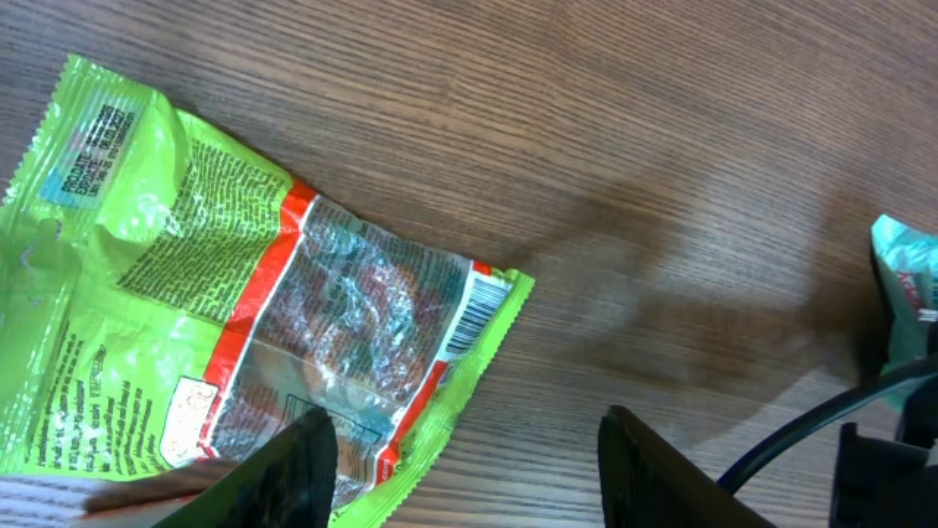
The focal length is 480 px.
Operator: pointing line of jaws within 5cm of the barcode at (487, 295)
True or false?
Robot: true
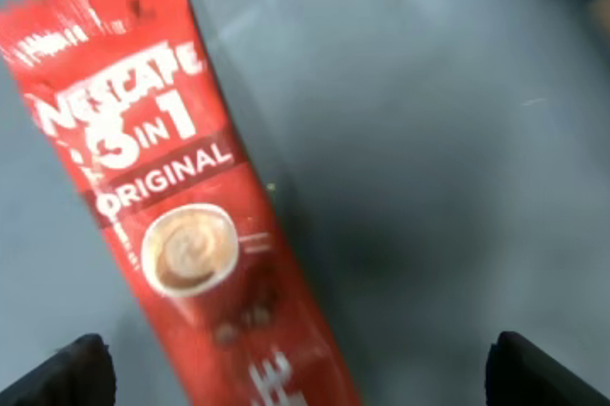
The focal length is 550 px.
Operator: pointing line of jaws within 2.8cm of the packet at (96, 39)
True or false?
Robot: false
